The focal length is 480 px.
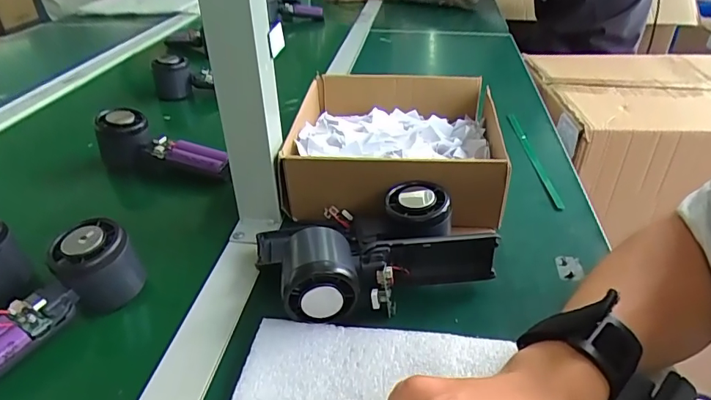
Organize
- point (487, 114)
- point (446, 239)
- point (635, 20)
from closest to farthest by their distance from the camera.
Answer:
1. point (446, 239)
2. point (487, 114)
3. point (635, 20)

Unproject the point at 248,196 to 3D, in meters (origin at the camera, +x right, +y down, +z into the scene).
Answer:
(-0.098, -0.003, 0.443)

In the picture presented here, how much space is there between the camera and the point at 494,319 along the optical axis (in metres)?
0.37

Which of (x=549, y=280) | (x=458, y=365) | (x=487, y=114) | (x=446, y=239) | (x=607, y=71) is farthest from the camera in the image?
(x=607, y=71)

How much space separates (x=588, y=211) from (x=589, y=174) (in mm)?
376

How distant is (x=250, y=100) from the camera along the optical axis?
38.7 cm

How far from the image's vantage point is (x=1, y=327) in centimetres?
32.8

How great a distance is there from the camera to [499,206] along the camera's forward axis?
0.43 m

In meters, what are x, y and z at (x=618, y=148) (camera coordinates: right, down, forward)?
(0.431, -0.085, 0.787)

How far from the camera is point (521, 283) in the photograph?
0.40 meters

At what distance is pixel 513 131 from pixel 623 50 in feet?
2.71

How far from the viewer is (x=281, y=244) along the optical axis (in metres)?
0.42

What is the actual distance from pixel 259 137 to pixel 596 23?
3.589 feet

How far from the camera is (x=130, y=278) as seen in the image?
1.281 feet

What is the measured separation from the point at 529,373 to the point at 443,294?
138mm

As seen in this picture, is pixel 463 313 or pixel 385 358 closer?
pixel 385 358

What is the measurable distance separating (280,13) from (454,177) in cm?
91.6

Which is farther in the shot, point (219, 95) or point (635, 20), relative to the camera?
point (635, 20)

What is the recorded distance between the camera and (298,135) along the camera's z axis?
479mm

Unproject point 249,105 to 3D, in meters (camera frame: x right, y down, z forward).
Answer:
(-0.086, -0.077, 0.390)

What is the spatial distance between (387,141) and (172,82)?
428 millimetres

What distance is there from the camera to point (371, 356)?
319mm
